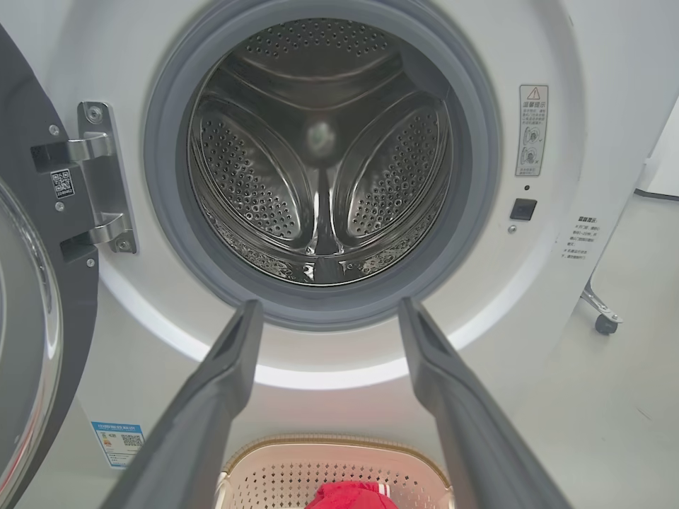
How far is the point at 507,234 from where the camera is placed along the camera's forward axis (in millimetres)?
342

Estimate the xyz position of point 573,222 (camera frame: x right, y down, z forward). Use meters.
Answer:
(0.216, -0.029, 0.327)

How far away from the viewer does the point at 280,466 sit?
0.434 meters

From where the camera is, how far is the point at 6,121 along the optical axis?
0.199 m

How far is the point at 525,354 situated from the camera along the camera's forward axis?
398 millimetres

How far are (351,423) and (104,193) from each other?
0.381 meters

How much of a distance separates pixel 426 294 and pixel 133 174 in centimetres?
30.3

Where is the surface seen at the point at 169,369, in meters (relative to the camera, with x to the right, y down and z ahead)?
(-0.193, 0.131, 0.379)

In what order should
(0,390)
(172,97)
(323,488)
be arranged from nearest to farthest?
(0,390), (172,97), (323,488)

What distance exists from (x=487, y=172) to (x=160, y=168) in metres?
0.284

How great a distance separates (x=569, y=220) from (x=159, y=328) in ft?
1.366

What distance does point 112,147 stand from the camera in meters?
0.279

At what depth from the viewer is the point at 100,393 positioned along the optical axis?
38.8 centimetres

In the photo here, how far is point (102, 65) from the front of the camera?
0.250 meters

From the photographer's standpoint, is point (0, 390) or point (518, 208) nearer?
point (0, 390)

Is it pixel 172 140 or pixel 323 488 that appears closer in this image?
pixel 172 140

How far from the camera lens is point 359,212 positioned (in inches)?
25.85

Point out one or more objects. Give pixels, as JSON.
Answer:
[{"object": "steel drum", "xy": [320, 155]}]
